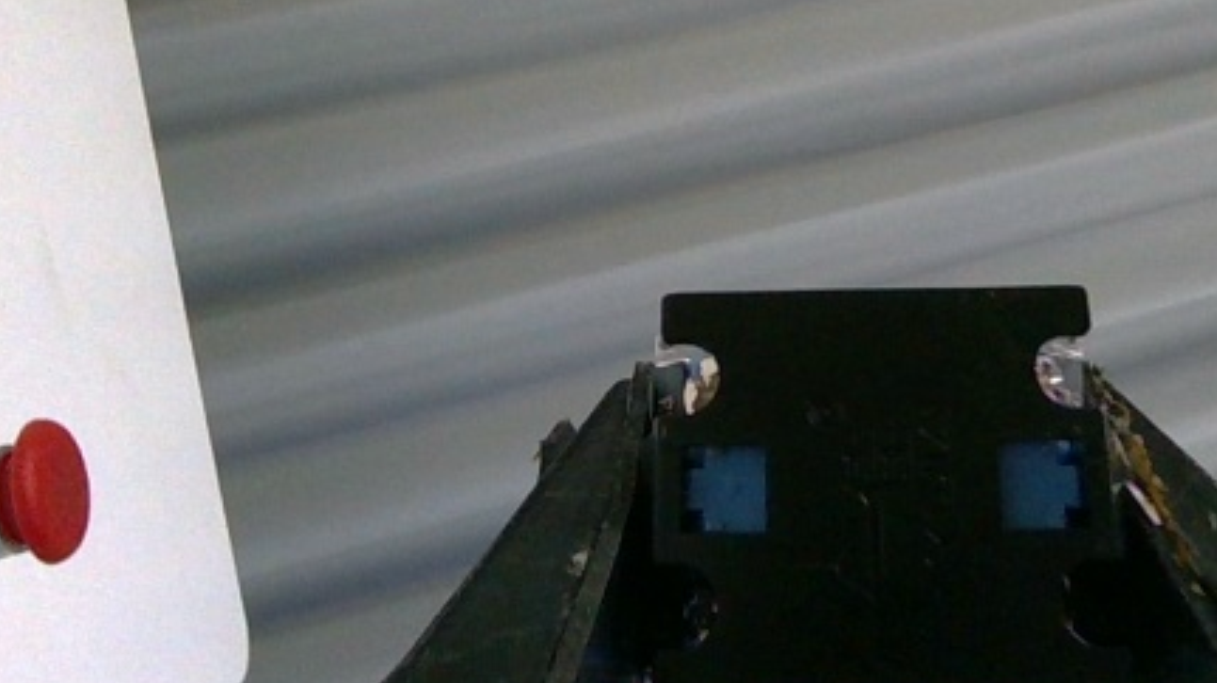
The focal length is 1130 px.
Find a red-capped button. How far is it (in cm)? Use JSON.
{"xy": [43, 478], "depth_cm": 27.7}
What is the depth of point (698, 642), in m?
0.079
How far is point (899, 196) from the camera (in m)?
1.009
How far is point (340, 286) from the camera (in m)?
0.905
